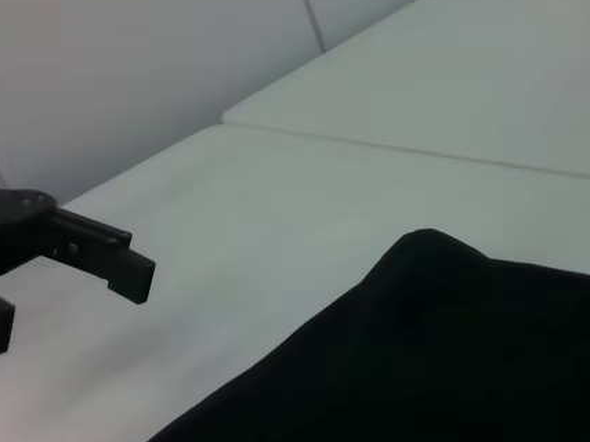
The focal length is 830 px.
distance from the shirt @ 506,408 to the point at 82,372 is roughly 27 centimetres
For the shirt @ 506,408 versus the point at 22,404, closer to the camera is the shirt @ 506,408.
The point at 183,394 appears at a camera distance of 47 centimetres.
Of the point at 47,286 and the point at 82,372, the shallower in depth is the point at 82,372.
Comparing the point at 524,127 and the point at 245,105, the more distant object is the point at 245,105.
